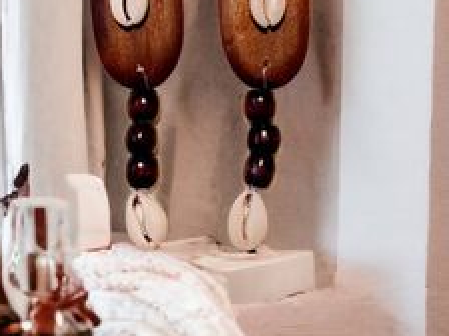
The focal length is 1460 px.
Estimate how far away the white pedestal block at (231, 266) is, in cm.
210.4
